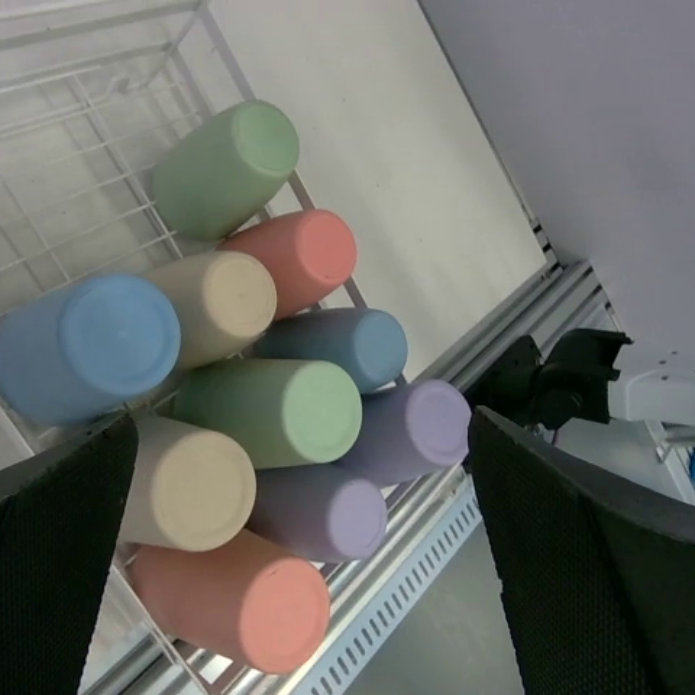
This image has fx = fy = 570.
If a vertical line is drawn on the image halfway between the blue cup at x=84, y=348 and the beige cup at x=219, y=293, is the blue cup at x=84, y=348 to its left or right?
=> Left
Which side of the frame, left or right, holds the blue cup at x=84, y=348?
=> Left
